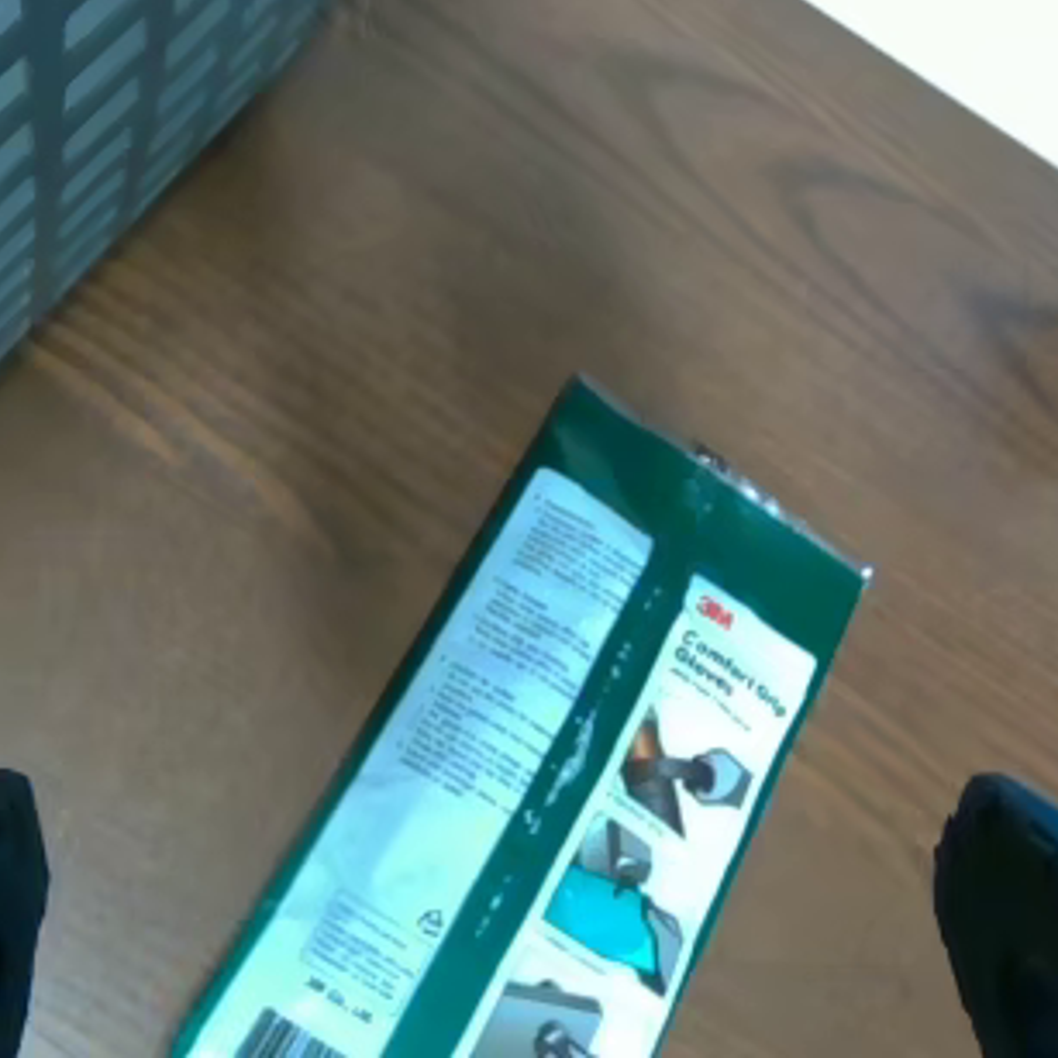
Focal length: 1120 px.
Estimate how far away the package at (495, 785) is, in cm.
38.4
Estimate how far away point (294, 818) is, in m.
0.360
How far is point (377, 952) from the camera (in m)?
0.341
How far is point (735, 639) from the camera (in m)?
0.417
